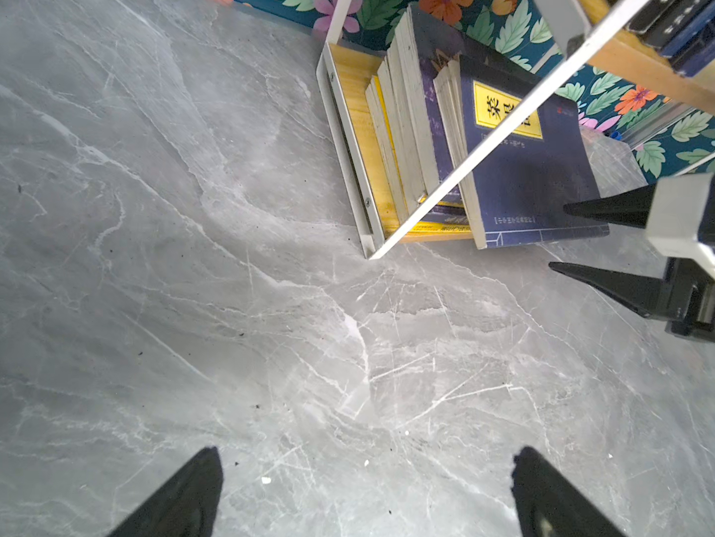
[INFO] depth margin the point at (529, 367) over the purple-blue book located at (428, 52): 0.07 m
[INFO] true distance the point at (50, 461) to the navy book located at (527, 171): 0.36 m
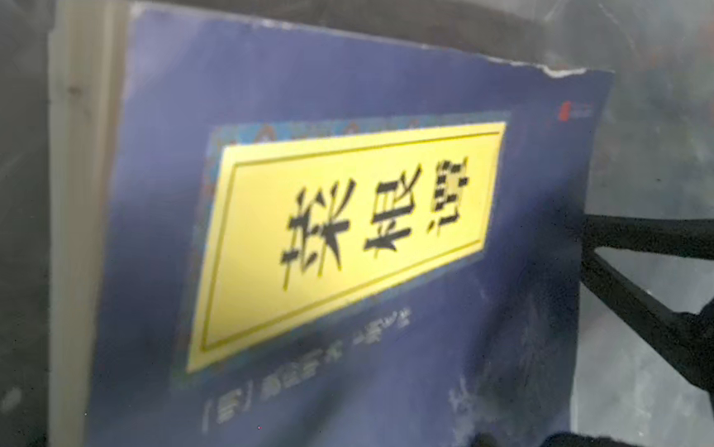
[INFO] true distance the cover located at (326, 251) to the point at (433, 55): 0.04 m
